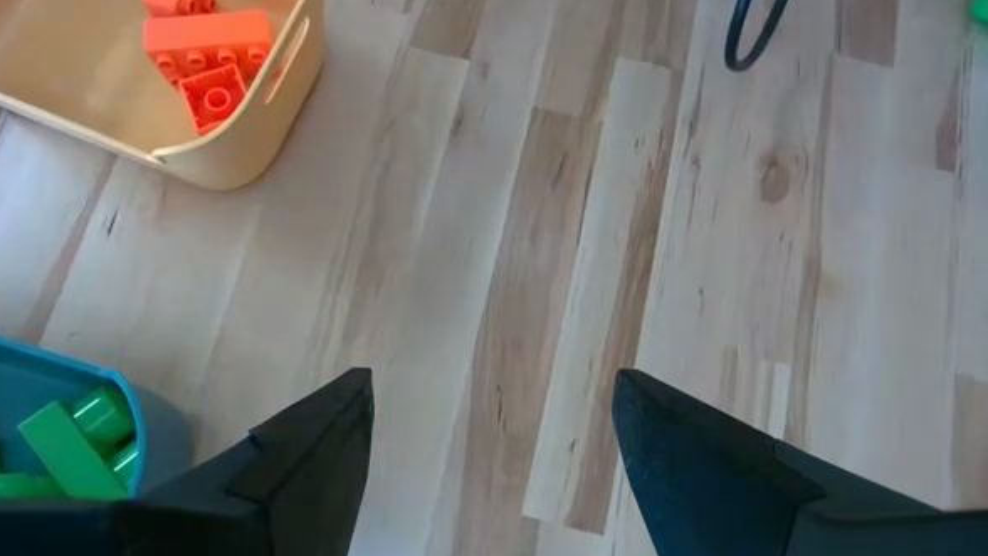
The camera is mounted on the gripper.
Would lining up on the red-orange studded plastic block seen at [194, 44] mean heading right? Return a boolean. False
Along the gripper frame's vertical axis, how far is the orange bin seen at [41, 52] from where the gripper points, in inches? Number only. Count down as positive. -3.4
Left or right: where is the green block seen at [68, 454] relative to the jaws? left
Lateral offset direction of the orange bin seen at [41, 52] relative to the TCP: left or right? left
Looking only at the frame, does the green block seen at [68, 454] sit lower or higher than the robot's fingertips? Lower
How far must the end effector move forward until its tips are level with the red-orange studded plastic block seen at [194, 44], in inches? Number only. 8.7
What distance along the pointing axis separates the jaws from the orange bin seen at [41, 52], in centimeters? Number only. 24.5
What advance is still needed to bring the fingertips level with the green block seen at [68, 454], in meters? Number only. 0.107
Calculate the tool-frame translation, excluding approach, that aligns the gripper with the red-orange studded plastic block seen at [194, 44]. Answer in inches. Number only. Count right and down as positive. [-5.9, -3.4]
